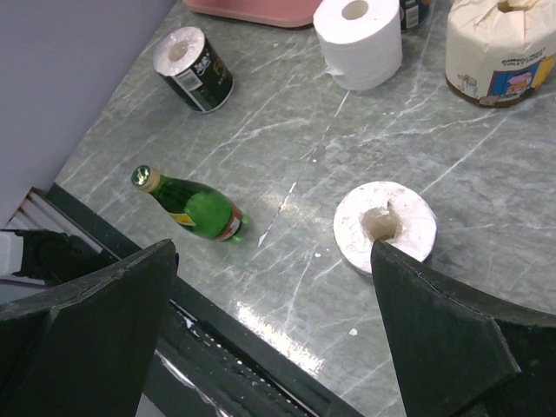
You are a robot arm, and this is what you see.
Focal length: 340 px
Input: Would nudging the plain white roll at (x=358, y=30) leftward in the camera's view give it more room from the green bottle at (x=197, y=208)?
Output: no
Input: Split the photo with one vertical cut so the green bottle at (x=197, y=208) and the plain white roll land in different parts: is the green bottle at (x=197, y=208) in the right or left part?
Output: left
